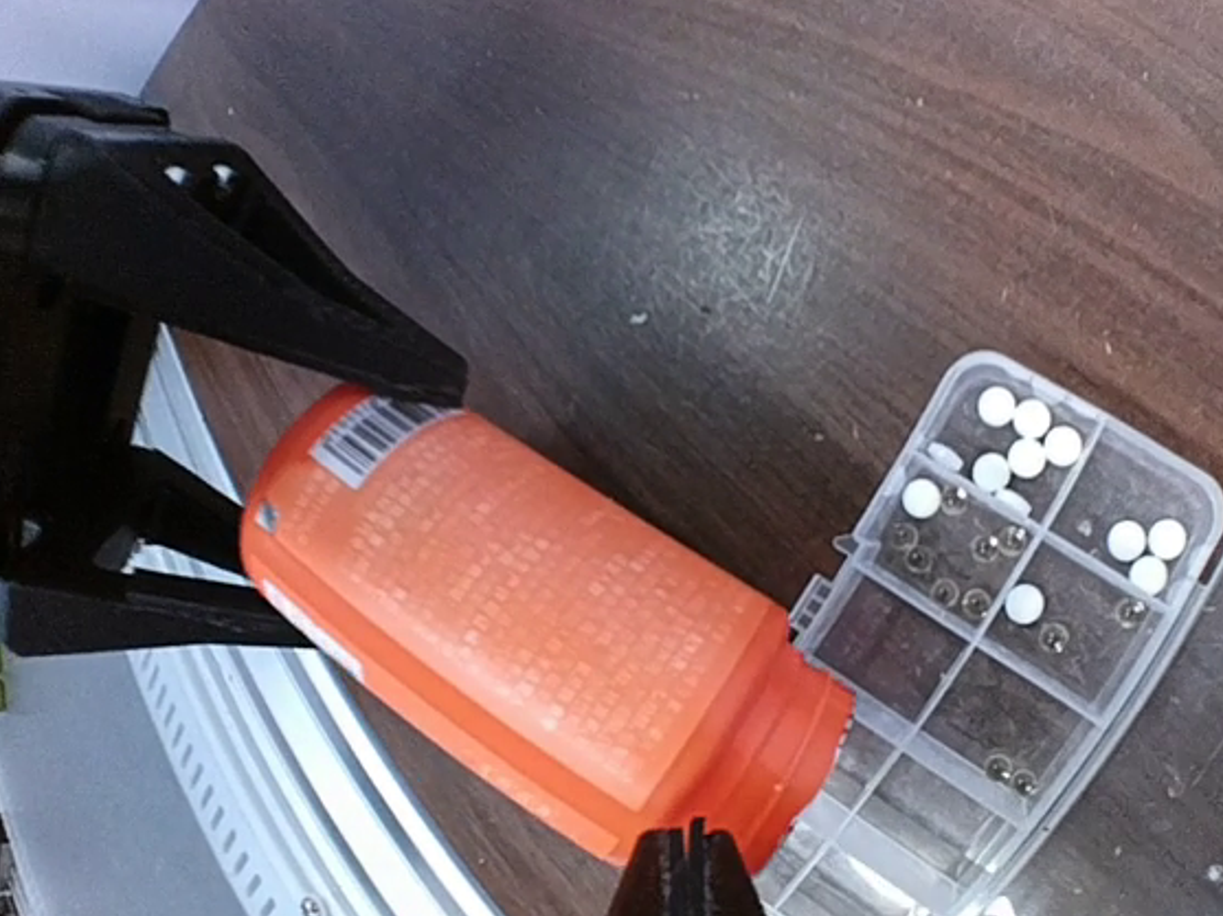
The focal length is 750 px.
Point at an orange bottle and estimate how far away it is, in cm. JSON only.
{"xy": [615, 684], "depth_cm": 10.1}
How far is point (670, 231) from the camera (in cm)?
19.4
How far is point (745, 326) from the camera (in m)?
0.18
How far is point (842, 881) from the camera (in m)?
0.15
